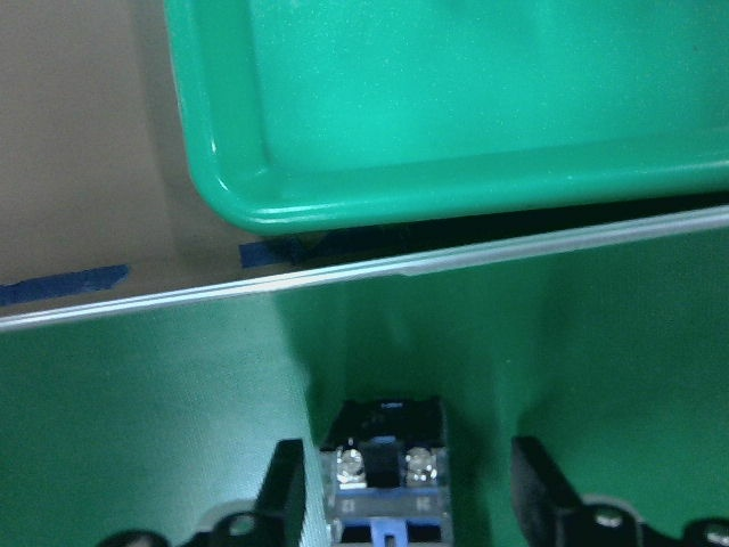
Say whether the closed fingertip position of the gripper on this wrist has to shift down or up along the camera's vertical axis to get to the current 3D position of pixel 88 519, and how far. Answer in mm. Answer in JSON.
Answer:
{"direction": "down", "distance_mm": 22}

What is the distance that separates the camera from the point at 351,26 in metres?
0.199

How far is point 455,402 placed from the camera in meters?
0.150

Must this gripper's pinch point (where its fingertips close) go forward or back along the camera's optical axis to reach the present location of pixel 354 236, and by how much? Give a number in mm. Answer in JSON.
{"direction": "forward", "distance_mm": 53}

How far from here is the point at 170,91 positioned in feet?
0.714

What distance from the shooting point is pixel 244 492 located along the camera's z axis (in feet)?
0.533

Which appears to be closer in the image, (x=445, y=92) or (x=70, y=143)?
(x=445, y=92)

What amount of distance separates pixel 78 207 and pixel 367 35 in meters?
0.144

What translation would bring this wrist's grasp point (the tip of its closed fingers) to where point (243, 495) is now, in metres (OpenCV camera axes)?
(-0.050, 0.010, 0.003)

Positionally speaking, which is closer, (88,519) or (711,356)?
(711,356)

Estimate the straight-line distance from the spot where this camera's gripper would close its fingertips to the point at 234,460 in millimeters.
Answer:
52

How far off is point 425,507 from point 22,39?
0.242 metres

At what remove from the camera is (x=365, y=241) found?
21.3cm

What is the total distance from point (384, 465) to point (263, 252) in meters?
0.116

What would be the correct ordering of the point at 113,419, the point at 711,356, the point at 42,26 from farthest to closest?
1. the point at 42,26
2. the point at 113,419
3. the point at 711,356

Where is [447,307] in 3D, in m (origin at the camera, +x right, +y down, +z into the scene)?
(0.022, 0.009, 0.145)

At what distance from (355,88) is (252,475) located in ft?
0.467

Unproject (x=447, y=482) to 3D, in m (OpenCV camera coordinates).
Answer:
(0.019, 0.051, 0.129)

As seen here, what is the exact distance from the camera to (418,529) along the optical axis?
128mm

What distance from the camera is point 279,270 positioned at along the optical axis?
221 millimetres

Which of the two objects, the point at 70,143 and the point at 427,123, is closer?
the point at 427,123

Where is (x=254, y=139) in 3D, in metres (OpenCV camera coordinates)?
(-0.044, -0.052, 0.207)

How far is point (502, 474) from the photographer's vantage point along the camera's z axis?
5.95 inches

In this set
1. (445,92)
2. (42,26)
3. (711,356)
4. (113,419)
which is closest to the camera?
(711,356)

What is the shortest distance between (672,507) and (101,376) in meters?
0.170

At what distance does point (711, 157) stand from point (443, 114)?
9.1 cm

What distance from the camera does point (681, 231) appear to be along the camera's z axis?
13.4cm
